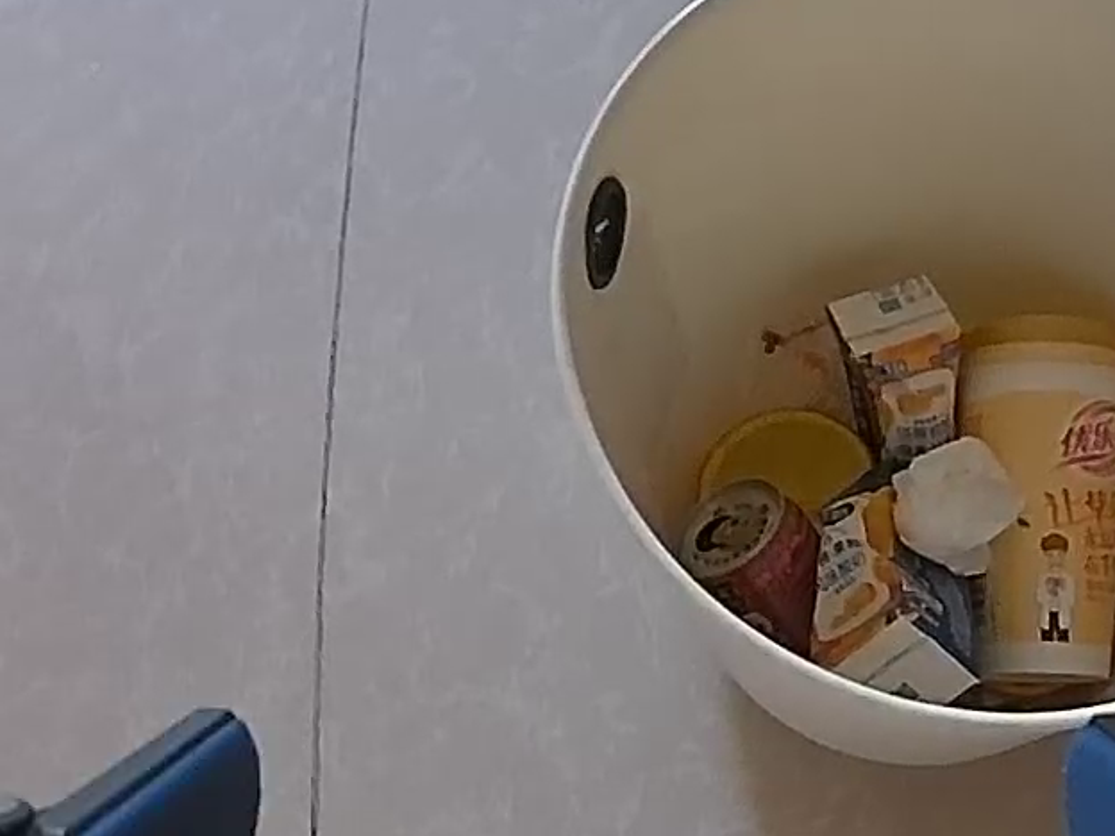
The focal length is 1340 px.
(1) narrower than 9.6cm, the small carton at <903, 336>?
Solution: Yes.
(2) how long is the small carton at <903, 336>
[cm] A rough figure will do.
Solution: 6cm, roughly.
(3) Which is closer: the white bucket at <1051, 70>, the small carton at <903, 336>?
Solution: The white bucket is nearer.
